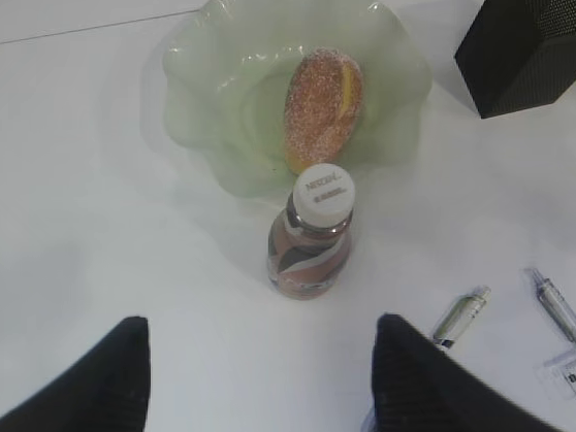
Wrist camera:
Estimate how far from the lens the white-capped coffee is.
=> 28.9 centimeters.
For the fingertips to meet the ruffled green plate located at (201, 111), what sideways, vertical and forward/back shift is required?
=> Left 4.8 centimeters, up 0.2 centimeters, forward 33.9 centimeters.
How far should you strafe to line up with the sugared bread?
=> Right 4.8 centimeters.
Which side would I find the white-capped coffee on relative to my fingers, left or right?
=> Right.
